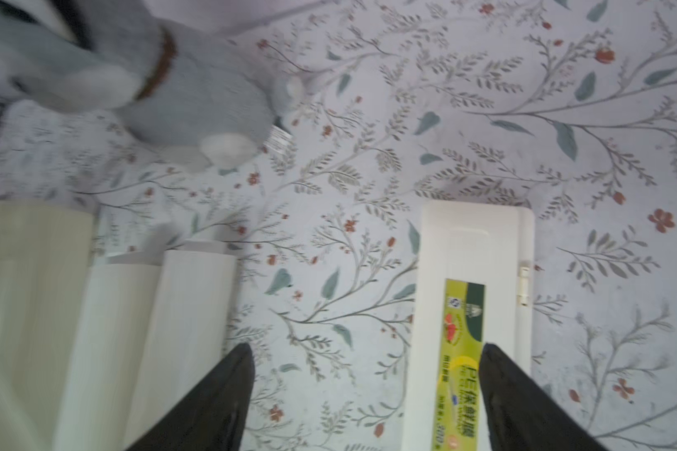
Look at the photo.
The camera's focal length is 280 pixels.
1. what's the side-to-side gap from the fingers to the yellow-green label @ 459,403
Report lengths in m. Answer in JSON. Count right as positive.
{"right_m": 0.07}
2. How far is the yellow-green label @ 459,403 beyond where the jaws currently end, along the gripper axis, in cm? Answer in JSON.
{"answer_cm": 6}
